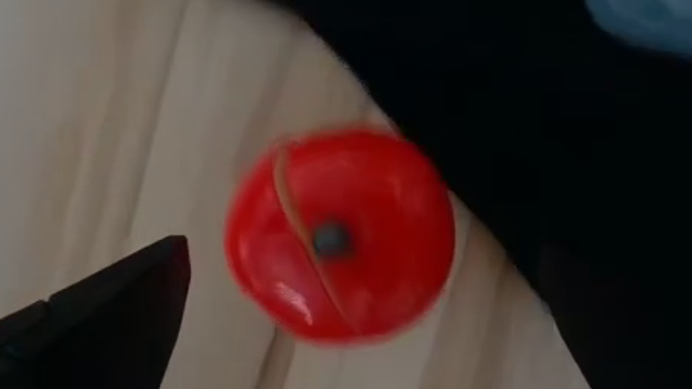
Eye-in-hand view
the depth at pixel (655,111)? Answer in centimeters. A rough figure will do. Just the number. 15
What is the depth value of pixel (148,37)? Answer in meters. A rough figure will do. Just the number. 0.17
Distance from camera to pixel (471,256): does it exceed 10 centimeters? Yes
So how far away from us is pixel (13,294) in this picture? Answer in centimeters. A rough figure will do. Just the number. 18
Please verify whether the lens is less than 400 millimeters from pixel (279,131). Yes
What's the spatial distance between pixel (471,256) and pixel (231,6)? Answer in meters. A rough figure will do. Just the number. 0.12
